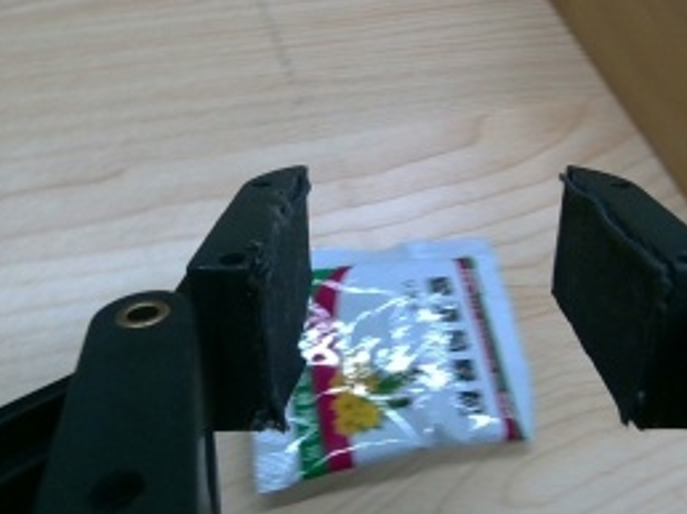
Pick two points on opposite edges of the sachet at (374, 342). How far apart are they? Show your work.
True size ≈ 6.2 cm
Edges: (355, 251), (398, 454)
Apparent size = √((398 − 355)² + (454 − 251)²) = 208 px
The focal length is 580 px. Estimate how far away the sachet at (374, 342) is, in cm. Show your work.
Depth = focal length × true size / apparent size = 580 × 6.2 / 208 = 17.3 cm
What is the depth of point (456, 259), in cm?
18.5
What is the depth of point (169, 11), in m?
0.223
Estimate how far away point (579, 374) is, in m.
0.181
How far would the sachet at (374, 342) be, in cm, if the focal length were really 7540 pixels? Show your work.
Depth = focal length × true size / apparent size = 7540 × 6.2 / 208 = 224.8 cm
